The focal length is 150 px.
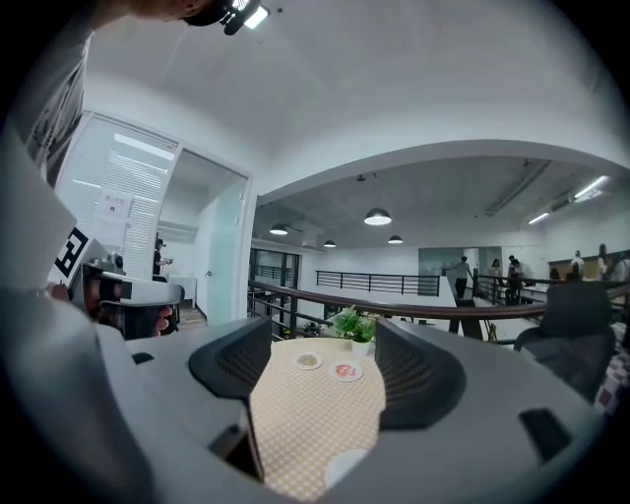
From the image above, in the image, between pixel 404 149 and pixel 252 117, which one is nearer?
pixel 404 149

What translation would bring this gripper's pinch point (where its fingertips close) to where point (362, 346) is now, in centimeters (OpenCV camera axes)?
(22.6, 44.5, 55.8)

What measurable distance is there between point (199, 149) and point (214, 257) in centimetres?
148.4

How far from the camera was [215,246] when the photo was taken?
1981mm

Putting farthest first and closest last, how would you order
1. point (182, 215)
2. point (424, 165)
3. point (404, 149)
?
point (182, 215)
point (424, 165)
point (404, 149)

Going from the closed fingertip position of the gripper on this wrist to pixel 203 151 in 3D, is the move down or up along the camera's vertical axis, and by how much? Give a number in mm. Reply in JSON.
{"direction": "up", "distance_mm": 1149}

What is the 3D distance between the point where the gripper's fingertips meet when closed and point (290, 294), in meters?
1.39

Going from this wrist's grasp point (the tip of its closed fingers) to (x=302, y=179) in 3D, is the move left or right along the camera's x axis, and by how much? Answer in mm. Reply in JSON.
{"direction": "left", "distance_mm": 172}

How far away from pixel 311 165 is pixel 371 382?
1722mm

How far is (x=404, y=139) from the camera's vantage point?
90.8 centimetres

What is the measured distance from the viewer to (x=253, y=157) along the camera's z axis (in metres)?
1.76

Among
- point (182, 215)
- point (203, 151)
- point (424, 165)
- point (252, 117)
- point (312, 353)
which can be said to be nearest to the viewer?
point (312, 353)

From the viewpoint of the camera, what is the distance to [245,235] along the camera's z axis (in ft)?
5.51

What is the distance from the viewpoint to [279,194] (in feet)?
5.84

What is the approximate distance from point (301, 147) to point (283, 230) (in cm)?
280.1

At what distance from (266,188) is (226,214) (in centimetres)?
68.8

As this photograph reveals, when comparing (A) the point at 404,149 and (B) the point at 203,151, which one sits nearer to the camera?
(A) the point at 404,149

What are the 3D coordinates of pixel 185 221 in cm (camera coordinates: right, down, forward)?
(-369.9, -74.0, 323.2)

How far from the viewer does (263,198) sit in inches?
75.02

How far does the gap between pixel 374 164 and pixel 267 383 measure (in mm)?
1577

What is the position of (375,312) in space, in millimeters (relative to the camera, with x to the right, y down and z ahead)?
(394, 451, 966)

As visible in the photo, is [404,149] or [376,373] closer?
[376,373]

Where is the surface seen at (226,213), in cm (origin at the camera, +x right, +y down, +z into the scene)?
(-132.5, -51.0, 188.5)

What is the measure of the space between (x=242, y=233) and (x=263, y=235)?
3.49m

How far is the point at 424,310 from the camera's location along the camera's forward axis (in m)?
0.81

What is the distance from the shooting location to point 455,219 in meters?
4.30

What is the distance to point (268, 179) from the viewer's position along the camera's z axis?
1.84 meters
